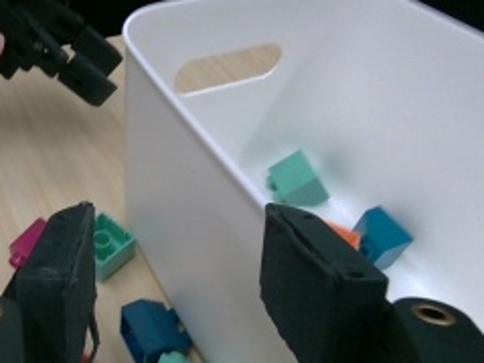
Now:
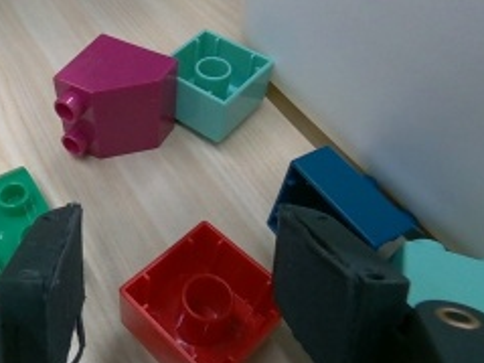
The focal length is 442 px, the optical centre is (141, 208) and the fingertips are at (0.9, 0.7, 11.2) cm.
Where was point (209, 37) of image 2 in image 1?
[103, 217]
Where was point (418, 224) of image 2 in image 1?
[189, 341]
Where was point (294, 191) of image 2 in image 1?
[123, 325]
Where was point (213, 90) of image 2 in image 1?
[98, 254]
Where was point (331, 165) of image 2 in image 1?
[142, 311]
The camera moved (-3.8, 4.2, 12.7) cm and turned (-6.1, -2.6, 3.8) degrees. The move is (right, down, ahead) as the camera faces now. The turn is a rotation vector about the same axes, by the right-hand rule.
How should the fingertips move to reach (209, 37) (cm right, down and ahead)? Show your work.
In image 1: (103, 217)
Lens distortion: small
With the camera's turn undone = (103, 217) rotated by (6.1, 2.6, -3.8) degrees = (122, 172)
Disparity in y = 172 - 37 = 135 px
Pixels from centre = 172 - 208 = -36 px
Depth = (focal length * move down - pixels from centre * move ahead) / disparity = (442 * 4.2 - (-36) * 12.7) / 135 = (1856.4 - (-457.2)) / 135 = 2313.6 / 135 = 17.1 cm
Right of the camera = (x - centre x) * depth / focal length = (209 - 141) * 17.1 / 442 = 2.6 cm
Down from the camera = (y - centre y) * depth / focal length = (37 - 208) * 17.1 / 442 = -6.6 cm
Offset = (right, down, depth) - fingertips = (2.6, -6.6, 17.1) - (0.9, 0.7, 11.2) = (1.7, -7.3, 5.9) cm
If I closed now, would that point be between the fingertips? no
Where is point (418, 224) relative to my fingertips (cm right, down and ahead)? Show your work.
In image 1: (189, 341)
Lens distortion: small
With the camera's turn undone = (189, 341) rotated by (6.1, 2.6, -3.8) degrees = (215, 288)
Disparity in x = 215 - 418 = -203 px
Pixels from centre = 215 - 141 = 74 px
Depth = (focal length * move right - pixels from centre * move ahead) / disparity = (442 * (-3.8) - 74 * 12.7) / (-203) = (-1679.6 - 939.8) / (-203) = -2619.4 / (-203) = 12.9 cm
Right of the camera = (x - centre x) * depth / focal length = (418 - 141) * 12.9 / 442 = 8.1 cm
Down from the camera = (y - centre y) * depth / focal length = (224 - 208) * 12.9 / 442 = 0.5 cm
Offset = (right, down, depth) - fingertips = (8.1, 0.5, 12.9) - (0.9, 0.7, 11.2) = (7.2, -0.2, 1.7) cm
If I closed now, would that point be between the fingertips? no
